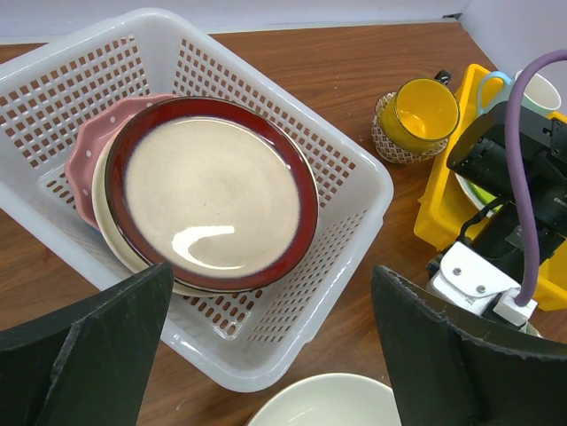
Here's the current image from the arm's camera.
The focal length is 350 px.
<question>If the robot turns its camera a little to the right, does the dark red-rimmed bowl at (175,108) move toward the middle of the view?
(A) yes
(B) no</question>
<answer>(B) no</answer>
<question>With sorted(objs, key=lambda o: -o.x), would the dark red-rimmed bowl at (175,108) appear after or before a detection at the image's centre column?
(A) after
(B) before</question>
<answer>(A) after</answer>
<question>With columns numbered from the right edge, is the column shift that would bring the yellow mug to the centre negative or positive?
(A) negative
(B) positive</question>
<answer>(B) positive</answer>
